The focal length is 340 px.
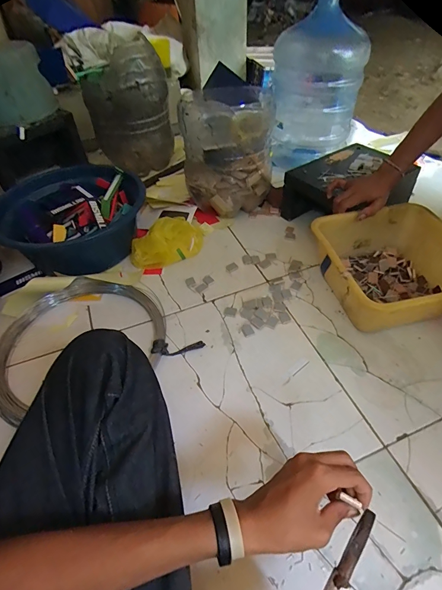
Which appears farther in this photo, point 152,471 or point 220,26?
point 220,26

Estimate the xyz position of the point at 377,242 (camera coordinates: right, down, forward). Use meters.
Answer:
(0.359, -0.121, 0.781)

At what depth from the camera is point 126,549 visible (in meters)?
0.301

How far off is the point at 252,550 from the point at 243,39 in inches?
61.79

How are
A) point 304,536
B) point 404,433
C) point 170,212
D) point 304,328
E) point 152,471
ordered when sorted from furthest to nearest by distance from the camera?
point 170,212, point 304,328, point 404,433, point 152,471, point 304,536

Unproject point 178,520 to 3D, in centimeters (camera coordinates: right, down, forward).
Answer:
(-4.1, 22.1, 33.2)

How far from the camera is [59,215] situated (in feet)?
2.827

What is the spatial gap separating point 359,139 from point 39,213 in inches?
43.53

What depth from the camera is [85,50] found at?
1238 millimetres

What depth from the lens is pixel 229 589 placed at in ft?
1.395

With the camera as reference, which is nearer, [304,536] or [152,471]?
[304,536]

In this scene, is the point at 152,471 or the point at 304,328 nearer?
the point at 152,471

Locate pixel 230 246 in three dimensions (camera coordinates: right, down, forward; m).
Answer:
(0.024, -0.120, 0.845)

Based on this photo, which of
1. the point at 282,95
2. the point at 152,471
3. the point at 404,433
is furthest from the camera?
the point at 282,95

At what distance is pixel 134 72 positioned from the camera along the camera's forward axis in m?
0.937

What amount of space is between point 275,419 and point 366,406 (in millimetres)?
155

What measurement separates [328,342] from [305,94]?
851 millimetres

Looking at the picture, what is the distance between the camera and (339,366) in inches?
24.44

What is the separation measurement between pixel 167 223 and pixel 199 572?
0.640 metres

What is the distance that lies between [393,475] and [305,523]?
24.5cm

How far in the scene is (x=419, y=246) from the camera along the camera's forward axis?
74.2 centimetres

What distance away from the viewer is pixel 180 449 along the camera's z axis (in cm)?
53.2

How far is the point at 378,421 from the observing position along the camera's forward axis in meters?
0.552
